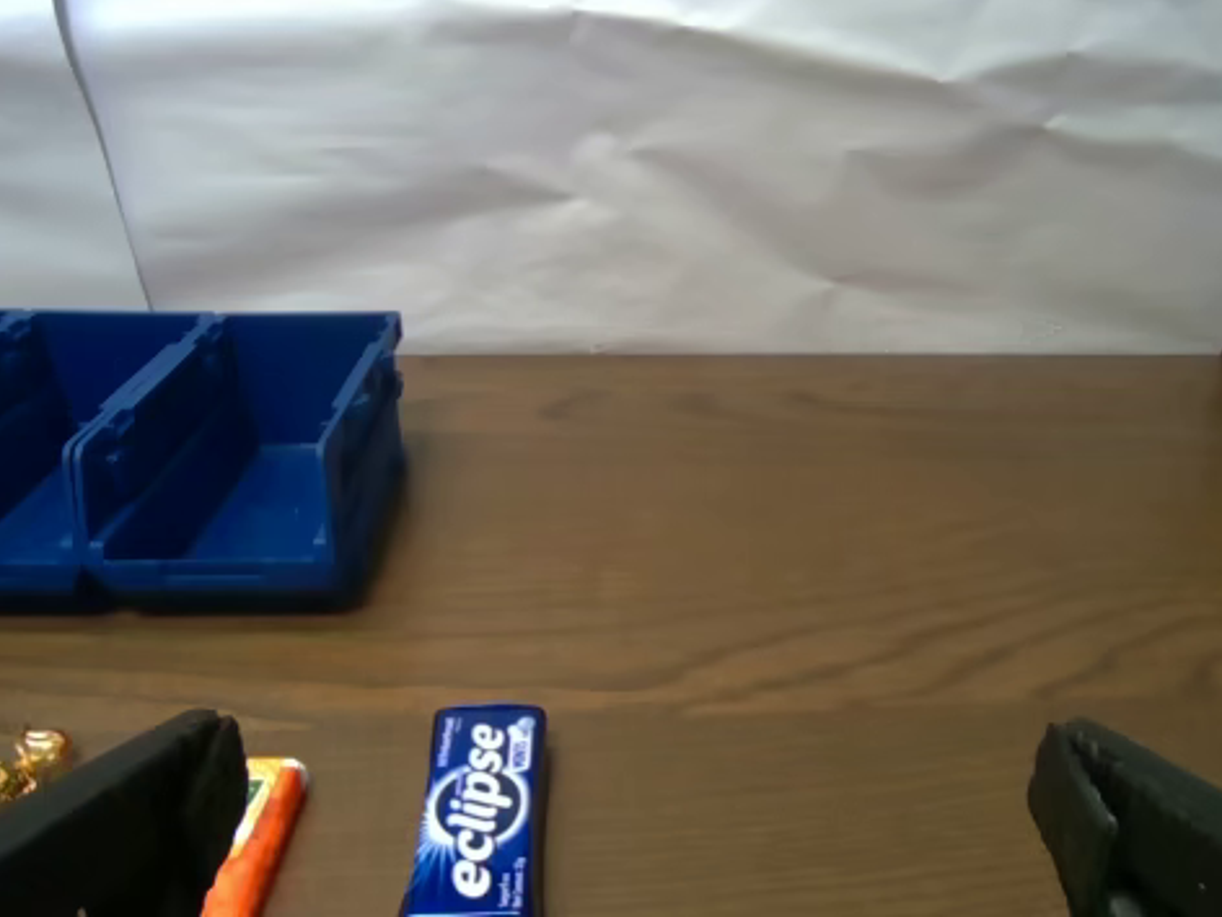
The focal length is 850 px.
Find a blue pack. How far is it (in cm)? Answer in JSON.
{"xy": [477, 874], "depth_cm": 24.1}
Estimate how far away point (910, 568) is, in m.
0.411
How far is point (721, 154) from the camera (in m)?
0.550
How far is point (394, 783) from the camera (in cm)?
29.3
